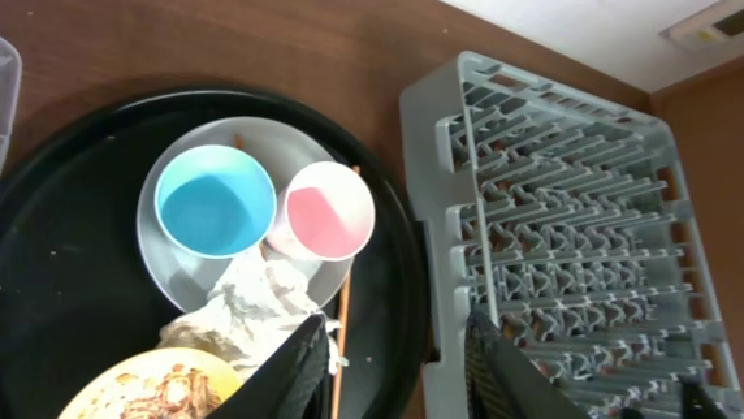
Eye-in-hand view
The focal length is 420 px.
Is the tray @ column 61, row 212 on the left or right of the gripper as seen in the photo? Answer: left
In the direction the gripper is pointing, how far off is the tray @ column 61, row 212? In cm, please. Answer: 19.2 cm
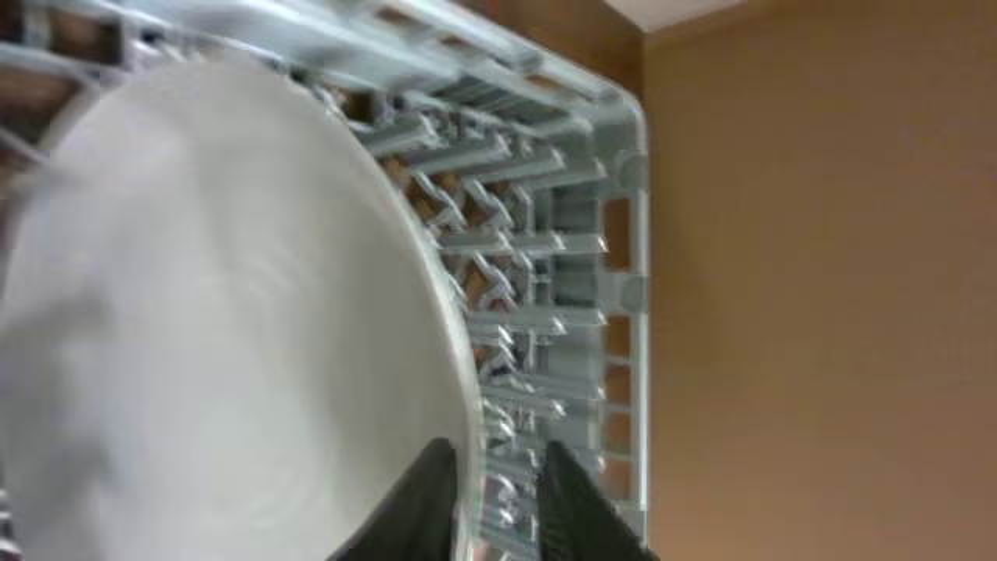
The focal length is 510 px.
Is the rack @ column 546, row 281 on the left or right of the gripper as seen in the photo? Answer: right
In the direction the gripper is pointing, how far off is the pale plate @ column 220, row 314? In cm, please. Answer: 6.8 cm
